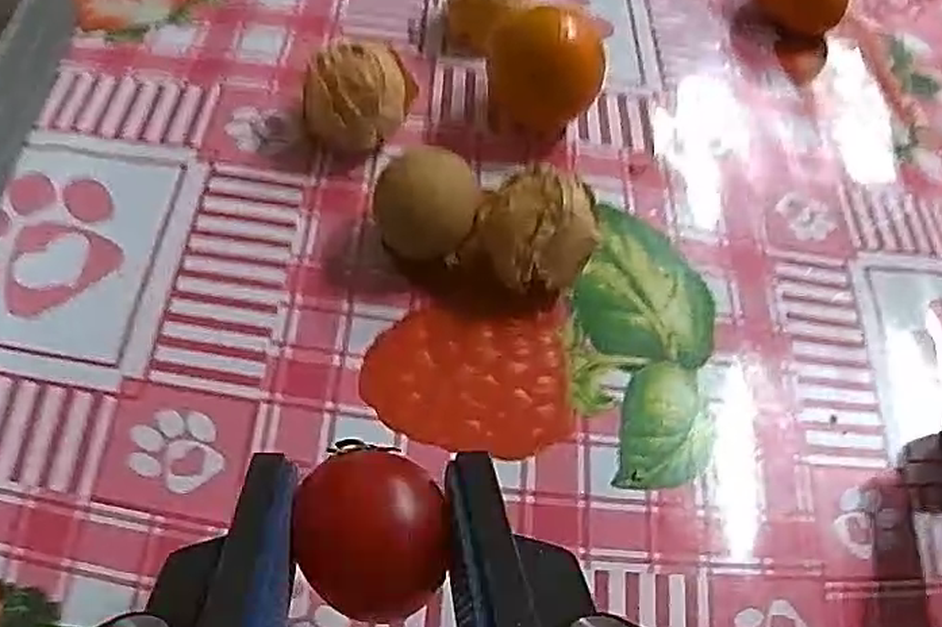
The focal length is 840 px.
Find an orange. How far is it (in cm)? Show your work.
Location: (548, 49)
Edges: (546, 4), (546, 134)
Size in pixels = 134 − 4 = 130 px
True size ≈ 3.5 cm
Distance from the camera = focal length × true size / size in pixels = 840 × 3.5 / 130 = 22.6 cm
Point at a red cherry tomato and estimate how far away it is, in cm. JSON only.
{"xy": [366, 524], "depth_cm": 11.0}
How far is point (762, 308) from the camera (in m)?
0.201
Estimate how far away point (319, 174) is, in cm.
21.6
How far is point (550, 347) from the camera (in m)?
0.189
